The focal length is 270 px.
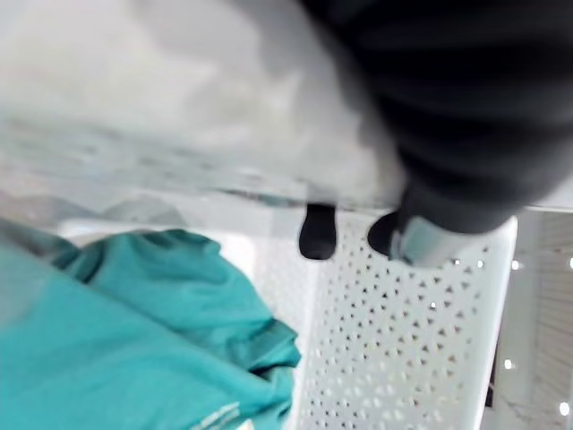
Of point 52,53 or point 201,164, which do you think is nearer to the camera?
point 52,53

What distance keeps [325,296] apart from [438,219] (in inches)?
8.11

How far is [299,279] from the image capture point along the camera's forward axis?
249mm

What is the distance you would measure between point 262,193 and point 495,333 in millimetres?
174

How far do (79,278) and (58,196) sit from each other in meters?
0.04

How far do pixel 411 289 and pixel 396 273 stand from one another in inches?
0.66

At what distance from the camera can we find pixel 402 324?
206 mm

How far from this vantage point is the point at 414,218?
6.8 centimetres

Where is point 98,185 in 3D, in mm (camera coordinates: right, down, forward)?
(-95, -18, 130)

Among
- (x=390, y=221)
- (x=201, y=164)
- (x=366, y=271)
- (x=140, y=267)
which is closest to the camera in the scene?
(x=201, y=164)

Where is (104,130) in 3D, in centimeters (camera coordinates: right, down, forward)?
(-3.3, -1.6, 4.7)

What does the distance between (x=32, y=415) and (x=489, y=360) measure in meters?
0.24

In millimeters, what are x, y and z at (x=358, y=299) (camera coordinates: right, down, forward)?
(56, 67, 235)

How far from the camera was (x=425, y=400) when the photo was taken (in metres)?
0.19

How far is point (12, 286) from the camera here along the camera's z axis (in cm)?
10.4

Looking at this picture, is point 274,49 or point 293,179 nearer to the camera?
point 274,49

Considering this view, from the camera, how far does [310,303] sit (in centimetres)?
26.0

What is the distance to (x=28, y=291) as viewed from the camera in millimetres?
107

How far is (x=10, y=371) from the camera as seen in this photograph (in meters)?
0.10

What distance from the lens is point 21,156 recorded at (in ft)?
0.24

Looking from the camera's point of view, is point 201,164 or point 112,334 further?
point 112,334

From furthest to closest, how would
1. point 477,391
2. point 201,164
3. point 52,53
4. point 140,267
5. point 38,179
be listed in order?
1. point 477,391
2. point 140,267
3. point 38,179
4. point 201,164
5. point 52,53

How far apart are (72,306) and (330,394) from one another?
22.1cm
